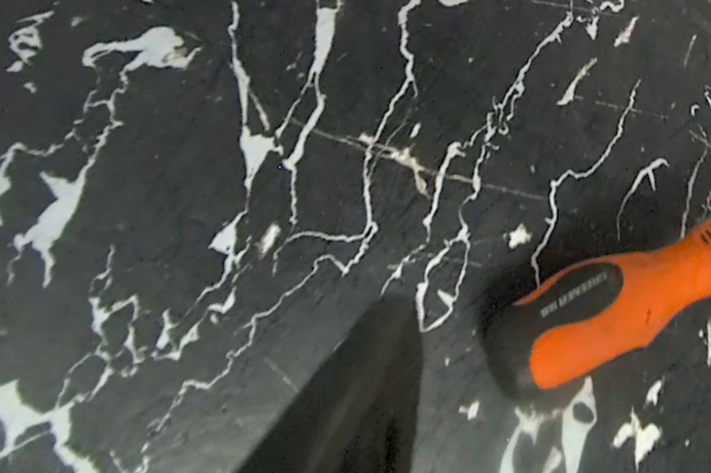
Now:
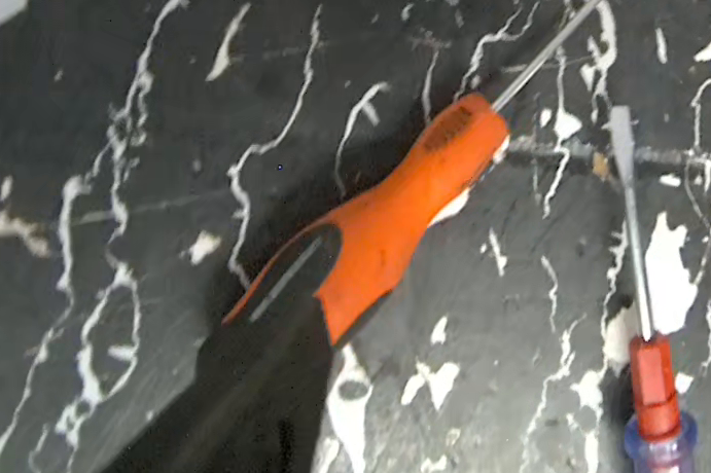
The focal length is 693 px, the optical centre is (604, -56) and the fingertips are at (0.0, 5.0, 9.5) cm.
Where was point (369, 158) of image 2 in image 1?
[643, 217]
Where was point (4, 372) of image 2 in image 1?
[371, 275]
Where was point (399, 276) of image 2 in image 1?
[653, 337]
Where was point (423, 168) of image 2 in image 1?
[695, 254]
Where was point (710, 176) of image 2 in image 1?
out of view
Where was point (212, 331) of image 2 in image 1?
[503, 308]
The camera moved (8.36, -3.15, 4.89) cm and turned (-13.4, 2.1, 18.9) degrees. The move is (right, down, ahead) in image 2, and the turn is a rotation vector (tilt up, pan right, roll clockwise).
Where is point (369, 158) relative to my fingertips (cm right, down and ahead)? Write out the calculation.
In image 1: (643, 217)
Lens distortion: small
With the camera's turn undone = (643, 217) rotated by (13.4, -2.1, -18.9) degrees = (672, 24)
Shift in x = 672 - 369 = 303 px
Pixels from centre = 672 - 604 = 68 px
Depth = (focal length * move right - pixels from centre * move ahead) / shift = (693 * 8.36 - 68 * 4.89) / 303 = (5793.48 - 332.52) / 303 = 5460.96 / 303 = 18.0 cm
Right of the camera: about -6.1 cm
Down from the camera: about 5.2 cm
Offset = (right, down, depth) - fingertips = (-6.1, 5.2, 18.0) - (0.0, 5.0, 9.5) = (-6.1, 0.2, 8.5) cm
Between the fingers? no
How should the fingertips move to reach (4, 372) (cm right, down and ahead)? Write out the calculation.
In image 1: (371, 275)
Lens distortion: small
With the camera's turn undone = (371, 275) rotated by (13.4, -2.1, -18.9) degrees = (450, 153)
Shift in x = 450 - 4 = 446 px
Pixels from centre = 450 - 604 = -154 px
Depth = (focal length * move right - pixels from centre * move ahead) / shift = (693 * 8.36 - (-154) * 4.89) / 446 = (5793.48 - (-753.06)) / 446 = 6546.54 / 446 = 14.7 cm
Right of the camera: about -12.8 cm
Down from the camera: about 8.6 cm
Offset = (right, down, depth) - fingertips = (-12.8, 8.6, 14.7) - (0.0, 5.0, 9.5) = (-12.8, 3.6, 5.2) cm
Between the fingers? no
